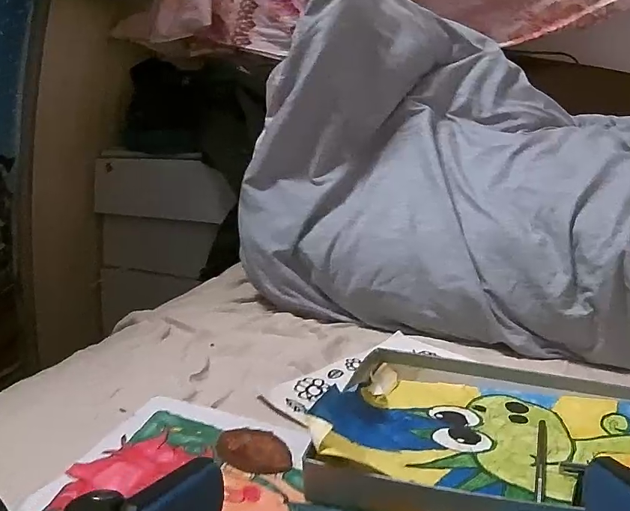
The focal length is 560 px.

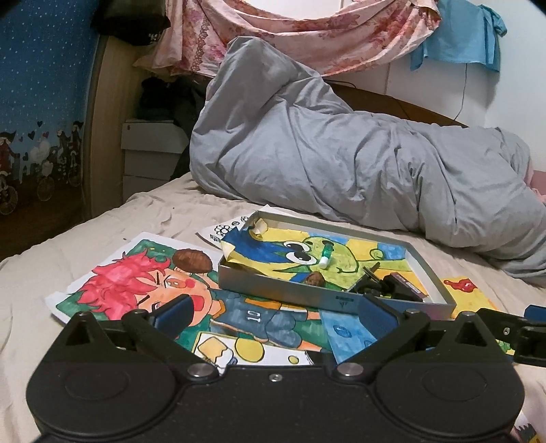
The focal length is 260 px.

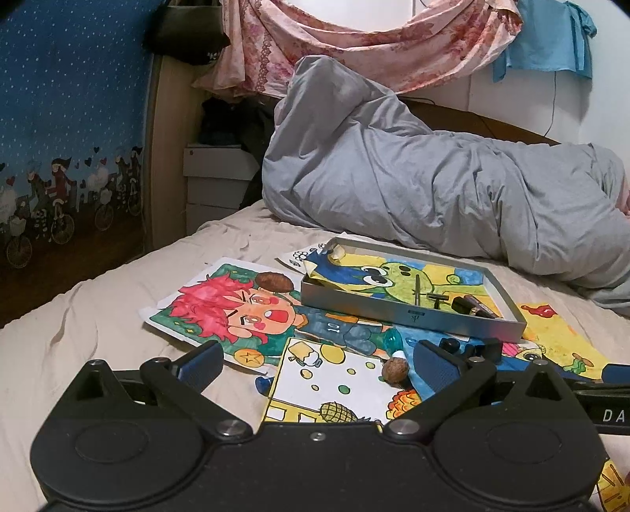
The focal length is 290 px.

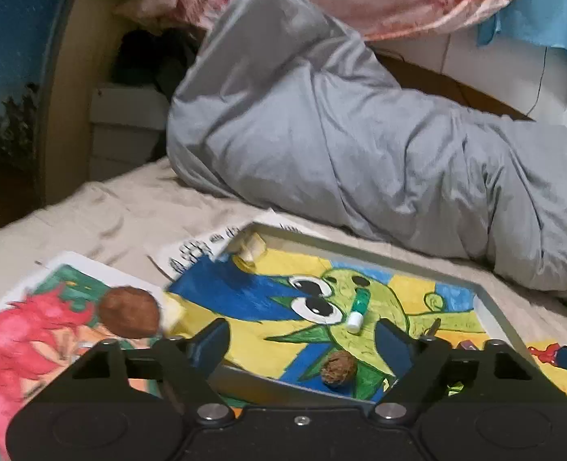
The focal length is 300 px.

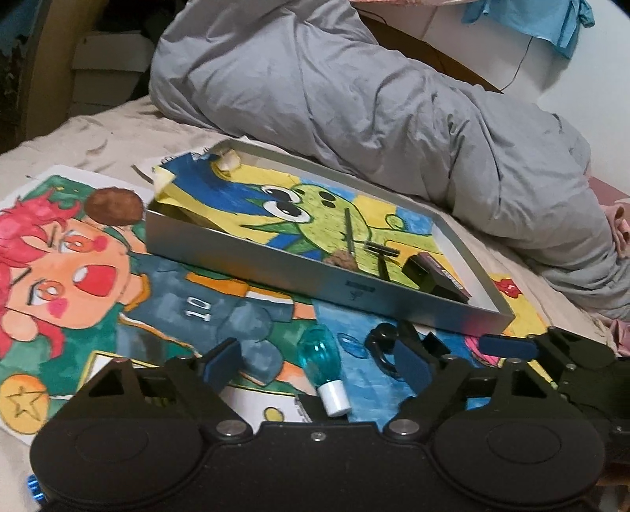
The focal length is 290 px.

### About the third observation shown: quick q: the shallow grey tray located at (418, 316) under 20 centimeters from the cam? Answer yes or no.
no

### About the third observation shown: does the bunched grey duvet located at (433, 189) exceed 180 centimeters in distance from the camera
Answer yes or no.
no

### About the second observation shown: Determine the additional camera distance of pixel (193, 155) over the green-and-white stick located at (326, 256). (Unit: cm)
25.0

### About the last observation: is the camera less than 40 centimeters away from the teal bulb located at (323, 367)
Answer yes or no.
yes

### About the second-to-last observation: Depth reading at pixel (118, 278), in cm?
27.5

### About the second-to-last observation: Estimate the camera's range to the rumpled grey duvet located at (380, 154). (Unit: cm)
54.1

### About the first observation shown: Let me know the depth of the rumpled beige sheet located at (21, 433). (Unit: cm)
42.5

